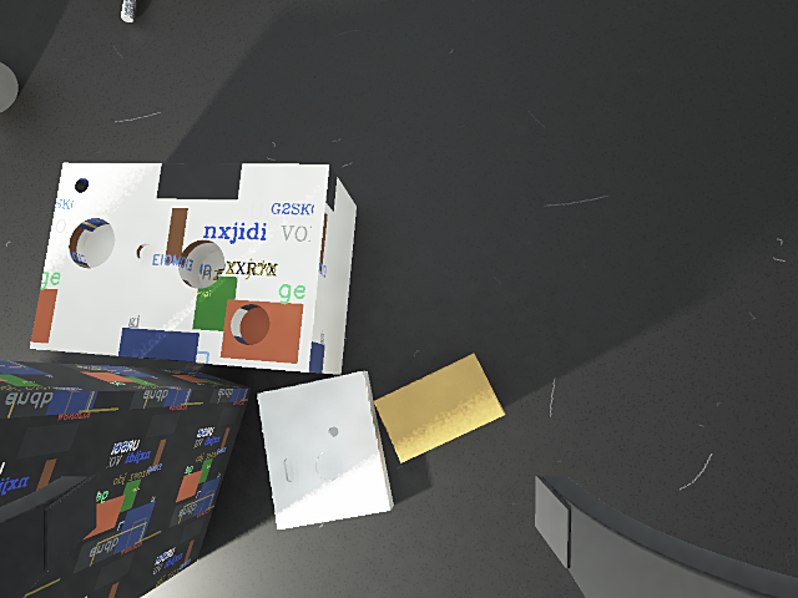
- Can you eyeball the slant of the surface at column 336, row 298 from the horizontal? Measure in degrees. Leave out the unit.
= 90
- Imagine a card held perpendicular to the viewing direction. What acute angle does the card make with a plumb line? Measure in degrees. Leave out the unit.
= 78
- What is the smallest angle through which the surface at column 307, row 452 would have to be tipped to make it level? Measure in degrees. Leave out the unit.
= 0
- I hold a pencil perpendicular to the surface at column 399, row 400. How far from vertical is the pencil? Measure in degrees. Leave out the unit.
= 0
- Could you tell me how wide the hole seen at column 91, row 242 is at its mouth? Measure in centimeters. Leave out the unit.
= 3
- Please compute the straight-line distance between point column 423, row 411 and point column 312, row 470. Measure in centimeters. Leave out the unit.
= 10
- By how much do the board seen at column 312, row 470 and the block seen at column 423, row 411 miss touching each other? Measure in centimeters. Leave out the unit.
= 1
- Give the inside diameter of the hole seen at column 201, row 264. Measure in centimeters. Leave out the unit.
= 3
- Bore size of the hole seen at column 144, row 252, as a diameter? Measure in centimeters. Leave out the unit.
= 1
